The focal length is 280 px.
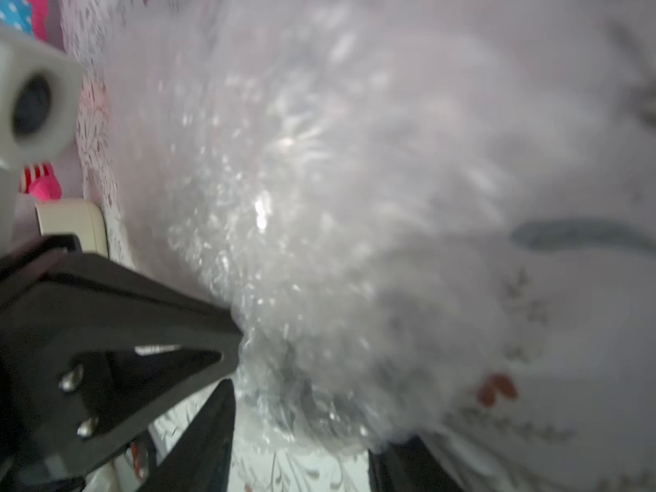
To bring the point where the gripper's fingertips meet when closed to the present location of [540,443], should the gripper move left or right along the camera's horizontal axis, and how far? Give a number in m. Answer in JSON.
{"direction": "right", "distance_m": 0.060}

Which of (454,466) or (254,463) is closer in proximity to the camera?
(454,466)

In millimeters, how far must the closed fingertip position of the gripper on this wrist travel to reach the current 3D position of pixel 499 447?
57

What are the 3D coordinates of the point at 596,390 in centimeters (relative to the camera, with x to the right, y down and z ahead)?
(5.5, 2.8, 6.4)

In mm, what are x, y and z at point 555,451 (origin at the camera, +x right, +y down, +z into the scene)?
(52, 44, 70)

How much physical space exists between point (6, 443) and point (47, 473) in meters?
0.02

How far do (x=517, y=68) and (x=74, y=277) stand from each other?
5.20 inches

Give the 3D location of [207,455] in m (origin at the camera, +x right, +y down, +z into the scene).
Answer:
(-0.030, 0.049, 0.067)

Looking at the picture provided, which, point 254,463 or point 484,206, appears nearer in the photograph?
point 484,206

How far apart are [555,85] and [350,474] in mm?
134

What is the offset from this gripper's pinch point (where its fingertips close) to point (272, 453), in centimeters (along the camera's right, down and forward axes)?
(-2.2, 5.8, 5.6)

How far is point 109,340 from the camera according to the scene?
0.08 meters

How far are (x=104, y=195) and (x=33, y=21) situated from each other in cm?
29.8

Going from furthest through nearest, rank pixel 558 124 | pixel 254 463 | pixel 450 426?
pixel 254 463, pixel 450 426, pixel 558 124

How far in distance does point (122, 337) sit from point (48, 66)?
79 mm

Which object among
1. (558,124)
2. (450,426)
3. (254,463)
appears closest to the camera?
(558,124)

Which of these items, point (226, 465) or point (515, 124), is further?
point (226, 465)

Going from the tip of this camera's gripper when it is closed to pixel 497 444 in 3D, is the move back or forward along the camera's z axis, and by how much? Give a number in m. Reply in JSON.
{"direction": "back", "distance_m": 0.018}

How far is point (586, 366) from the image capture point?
2.53 inches

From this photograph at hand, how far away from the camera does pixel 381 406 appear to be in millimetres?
82

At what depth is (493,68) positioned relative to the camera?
65 millimetres

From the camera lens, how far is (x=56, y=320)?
74mm

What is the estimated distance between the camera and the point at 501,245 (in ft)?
0.23

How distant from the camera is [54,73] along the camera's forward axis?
0.07m

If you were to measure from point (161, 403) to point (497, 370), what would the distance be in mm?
115

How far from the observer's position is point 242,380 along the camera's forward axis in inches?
5.30

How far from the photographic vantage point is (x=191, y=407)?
8.99 inches
